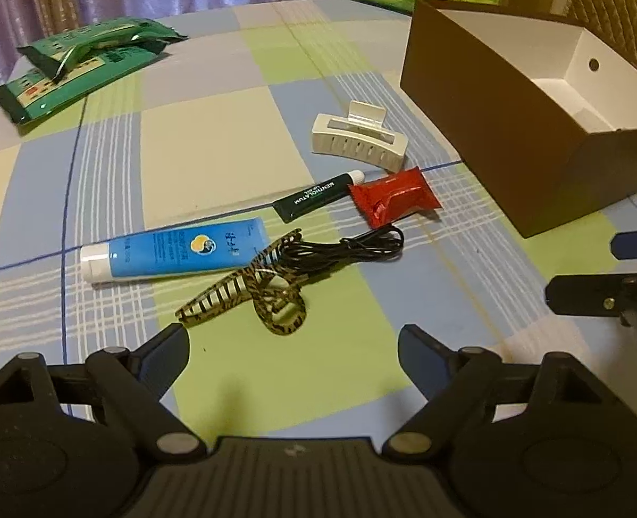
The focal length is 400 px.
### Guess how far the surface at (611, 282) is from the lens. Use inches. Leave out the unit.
5.4

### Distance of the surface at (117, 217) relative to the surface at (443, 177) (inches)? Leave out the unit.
11.6

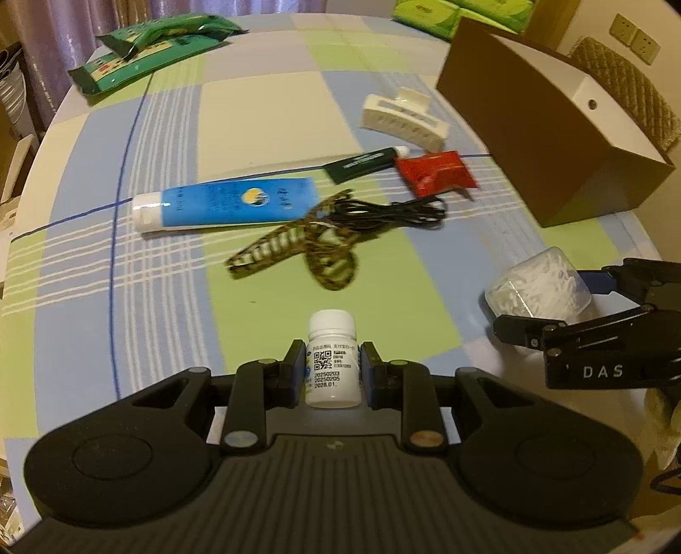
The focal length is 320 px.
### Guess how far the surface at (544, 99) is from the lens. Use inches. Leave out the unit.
8.5

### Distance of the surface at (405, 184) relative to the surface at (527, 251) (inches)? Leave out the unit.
5.1

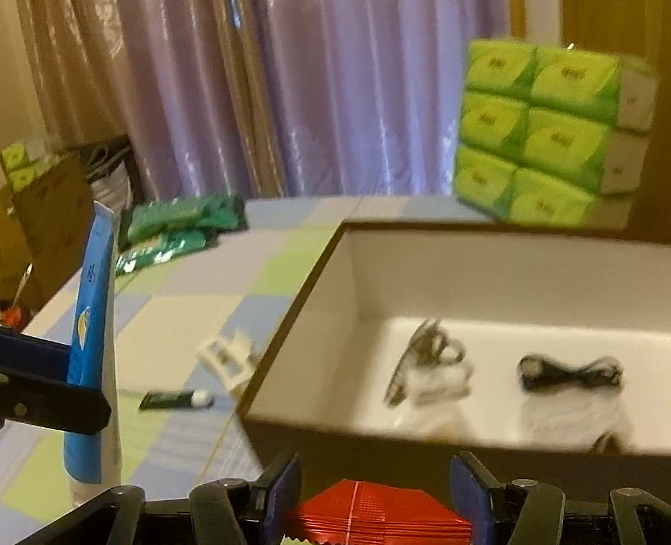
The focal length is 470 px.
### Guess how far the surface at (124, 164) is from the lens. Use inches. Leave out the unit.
64.9

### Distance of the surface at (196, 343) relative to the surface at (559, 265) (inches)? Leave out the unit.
15.4

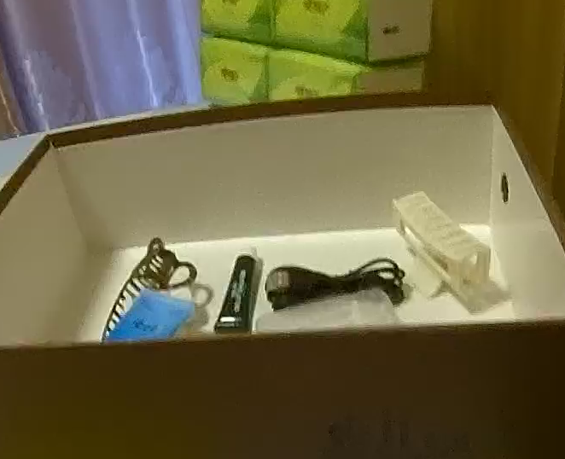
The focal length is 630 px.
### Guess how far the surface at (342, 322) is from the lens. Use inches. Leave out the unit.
15.3

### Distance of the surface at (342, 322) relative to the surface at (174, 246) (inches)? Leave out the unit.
7.5

